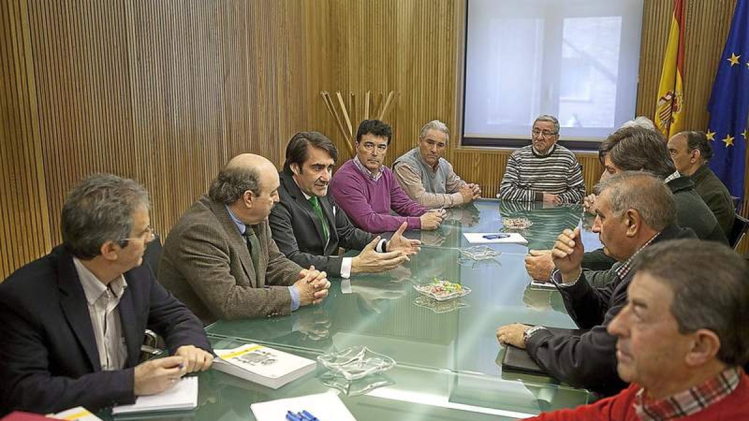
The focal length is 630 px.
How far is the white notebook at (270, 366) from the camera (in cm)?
191.5
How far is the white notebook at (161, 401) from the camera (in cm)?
167.6
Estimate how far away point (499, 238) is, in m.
3.744
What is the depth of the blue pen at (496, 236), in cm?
381.1
